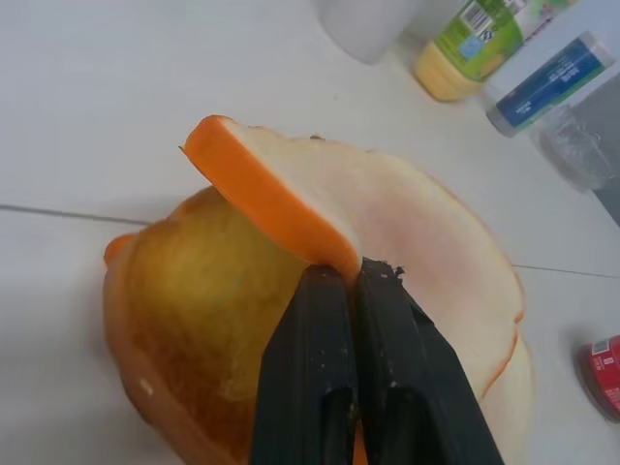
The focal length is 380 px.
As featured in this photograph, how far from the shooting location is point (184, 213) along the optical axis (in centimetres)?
13.0

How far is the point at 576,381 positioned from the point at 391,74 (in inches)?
13.22

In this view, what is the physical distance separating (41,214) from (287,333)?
11.3 cm

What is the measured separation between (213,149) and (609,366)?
12.50 inches

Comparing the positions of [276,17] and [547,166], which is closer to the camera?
[276,17]

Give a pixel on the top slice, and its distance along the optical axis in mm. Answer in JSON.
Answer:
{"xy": [406, 233], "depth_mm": 141}

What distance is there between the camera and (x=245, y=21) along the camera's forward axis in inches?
11.58

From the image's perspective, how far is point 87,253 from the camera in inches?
5.35

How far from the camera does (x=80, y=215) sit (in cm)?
14.1

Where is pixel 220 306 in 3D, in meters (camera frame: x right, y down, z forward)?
(-0.026, 0.021, 0.114)

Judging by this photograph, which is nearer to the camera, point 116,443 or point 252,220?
point 252,220

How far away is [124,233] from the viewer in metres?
0.147

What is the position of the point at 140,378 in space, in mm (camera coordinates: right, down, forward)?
(-44, 38, 102)

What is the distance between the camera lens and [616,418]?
0.287 m

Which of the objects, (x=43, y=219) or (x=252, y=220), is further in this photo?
(x=43, y=219)

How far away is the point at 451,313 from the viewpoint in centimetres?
13.2

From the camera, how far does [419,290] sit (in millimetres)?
133

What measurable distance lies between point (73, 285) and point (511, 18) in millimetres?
443
